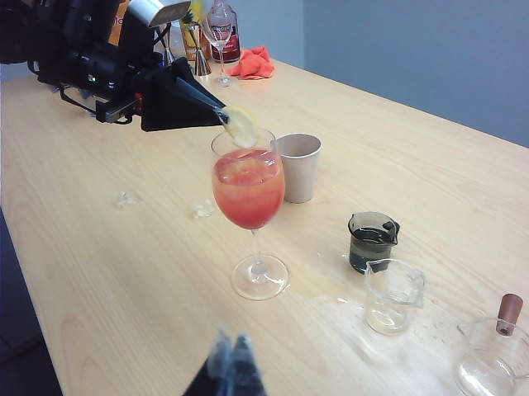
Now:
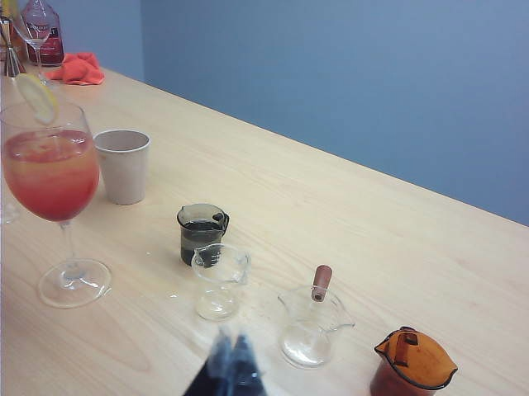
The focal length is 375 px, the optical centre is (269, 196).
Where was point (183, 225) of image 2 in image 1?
[353, 233]
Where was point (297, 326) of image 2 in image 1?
[476, 356]
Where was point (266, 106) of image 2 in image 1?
[435, 79]
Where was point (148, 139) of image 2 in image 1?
[320, 143]
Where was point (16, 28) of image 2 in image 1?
[204, 32]
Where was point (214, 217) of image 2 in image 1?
[384, 225]
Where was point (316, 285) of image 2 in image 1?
[502, 318]
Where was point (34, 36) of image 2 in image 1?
[218, 38]
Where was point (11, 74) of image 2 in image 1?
[199, 73]
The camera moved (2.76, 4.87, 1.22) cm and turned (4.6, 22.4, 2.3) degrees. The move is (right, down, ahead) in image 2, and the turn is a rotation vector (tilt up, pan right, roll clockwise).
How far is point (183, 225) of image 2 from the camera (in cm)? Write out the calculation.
Same point in image 1: (353, 233)
Lens distortion: small
Corrected for the turn = (353, 233) rotated by (-4.6, -22.4, -2.3) degrees = (207, 263)
Disparity in y = 263 − 225 = 38 px
Pixels from centre = 263 − 196 = 67 px
Depth = (focal length × move down − pixels from centre × move ahead) / disparity = (375 × 4.87 − 67 × 1.22) / 38 = (1826.25 − 81.74) / 38 = 1744.51 / 38 = 45.9 cm
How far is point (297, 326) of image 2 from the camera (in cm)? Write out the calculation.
Same point in image 1: (476, 356)
Lens distortion: small
Corrected for the turn = (476, 356) rotated by (-4.6, -22.4, -2.3) degrees = (321, 365)
Disparity in y = 365 − 326 = 39 px
Pixels from centre = 365 − 196 = 169 px
Depth = (focal length × move down − pixels from centre × move ahead) / disparity = (375 × 4.87 − 169 × 1.22) / 39 = (1826.25 − 206.18) / 39 = 1620.07 / 39 = 41.5 cm
